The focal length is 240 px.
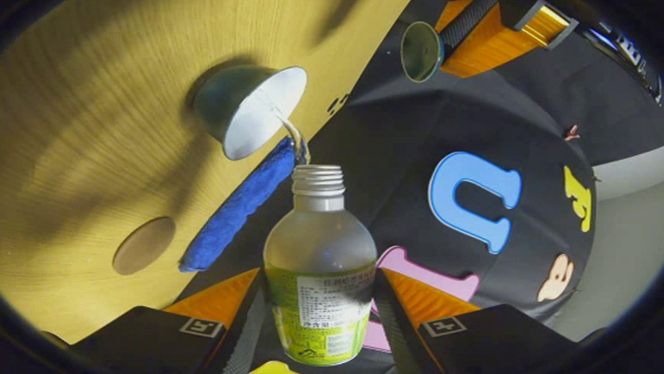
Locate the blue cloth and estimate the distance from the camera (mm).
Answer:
(238,205), 338 mm

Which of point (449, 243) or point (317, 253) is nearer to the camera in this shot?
point (317, 253)

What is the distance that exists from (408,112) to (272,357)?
815 mm

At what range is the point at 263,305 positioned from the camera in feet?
0.378

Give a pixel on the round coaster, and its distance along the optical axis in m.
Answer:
(144, 245), 0.157 m

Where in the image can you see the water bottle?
[319, 276]

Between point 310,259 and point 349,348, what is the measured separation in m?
0.081

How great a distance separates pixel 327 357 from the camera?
0.347ft

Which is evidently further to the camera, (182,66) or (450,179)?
(450,179)

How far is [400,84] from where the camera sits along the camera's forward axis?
614 millimetres

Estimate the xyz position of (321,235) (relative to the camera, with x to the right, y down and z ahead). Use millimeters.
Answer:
(-5, 26, 113)

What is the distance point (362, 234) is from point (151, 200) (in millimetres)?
166

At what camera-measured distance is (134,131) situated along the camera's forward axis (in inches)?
3.52

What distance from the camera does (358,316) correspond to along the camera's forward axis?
114 millimetres

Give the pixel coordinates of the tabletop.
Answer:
[80, 88]

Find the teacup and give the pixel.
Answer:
(250, 108)

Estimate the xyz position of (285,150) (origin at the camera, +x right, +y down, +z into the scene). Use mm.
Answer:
(-75, -67, 373)

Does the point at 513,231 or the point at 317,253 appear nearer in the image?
the point at 317,253

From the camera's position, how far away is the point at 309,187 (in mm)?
120

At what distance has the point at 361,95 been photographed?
0.671m

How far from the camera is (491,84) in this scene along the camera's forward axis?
0.493 meters

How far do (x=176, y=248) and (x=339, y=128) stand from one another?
0.545 metres
